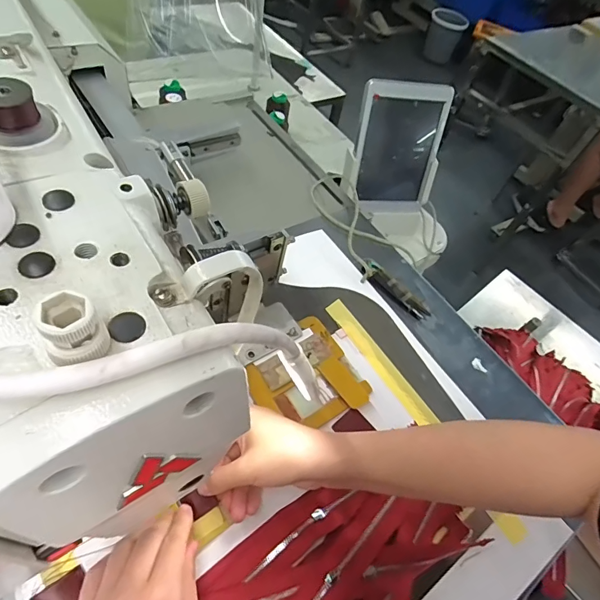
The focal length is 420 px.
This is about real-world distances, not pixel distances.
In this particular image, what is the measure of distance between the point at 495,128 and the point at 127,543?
9.377ft

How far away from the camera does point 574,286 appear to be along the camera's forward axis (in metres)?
1.94

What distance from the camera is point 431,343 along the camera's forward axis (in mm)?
499

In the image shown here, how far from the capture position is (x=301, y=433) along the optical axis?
1.076 ft

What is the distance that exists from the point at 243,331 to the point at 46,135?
0.14 m

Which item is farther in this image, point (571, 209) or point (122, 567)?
point (571, 209)

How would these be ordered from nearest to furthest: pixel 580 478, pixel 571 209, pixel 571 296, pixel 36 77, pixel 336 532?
pixel 36 77
pixel 580 478
pixel 336 532
pixel 571 296
pixel 571 209

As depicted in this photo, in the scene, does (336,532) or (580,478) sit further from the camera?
(336,532)

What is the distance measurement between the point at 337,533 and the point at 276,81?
95.1 cm

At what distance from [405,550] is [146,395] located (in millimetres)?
301

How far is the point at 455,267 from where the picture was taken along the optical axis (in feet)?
6.02

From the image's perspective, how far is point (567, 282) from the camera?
6.406 feet

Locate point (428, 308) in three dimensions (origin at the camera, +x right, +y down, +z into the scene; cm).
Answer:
(16.2, 1.1, 52.4)

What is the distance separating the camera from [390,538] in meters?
0.35

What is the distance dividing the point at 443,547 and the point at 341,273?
31.7cm

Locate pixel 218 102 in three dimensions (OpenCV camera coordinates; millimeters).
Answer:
(-144, -350, 736)

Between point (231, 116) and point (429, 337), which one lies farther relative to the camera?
point (231, 116)

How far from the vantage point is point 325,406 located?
0.43 m

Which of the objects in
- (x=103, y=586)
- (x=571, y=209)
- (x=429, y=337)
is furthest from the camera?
(x=571, y=209)

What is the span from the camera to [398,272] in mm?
566

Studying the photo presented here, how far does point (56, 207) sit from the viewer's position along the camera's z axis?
17.8cm

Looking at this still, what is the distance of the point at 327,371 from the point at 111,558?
241 mm

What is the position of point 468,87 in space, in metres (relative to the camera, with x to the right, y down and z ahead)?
(0.674, -0.849, 1.662)
